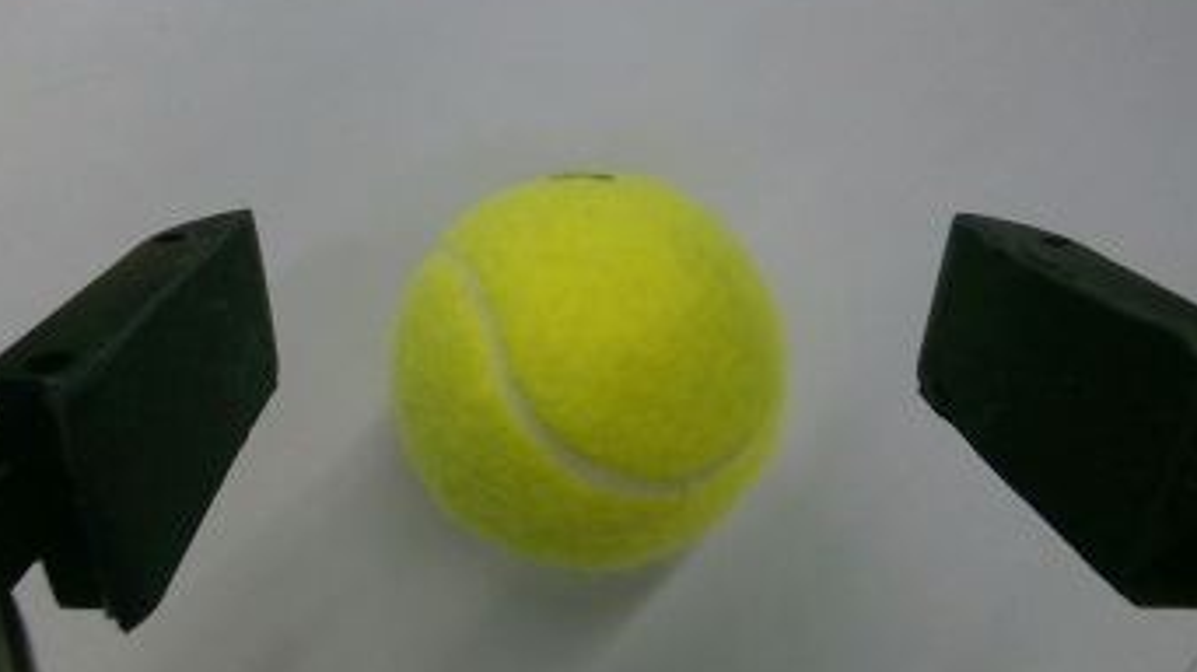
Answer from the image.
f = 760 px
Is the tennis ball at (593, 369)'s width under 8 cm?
Yep
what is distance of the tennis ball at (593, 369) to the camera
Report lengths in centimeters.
10.1 cm
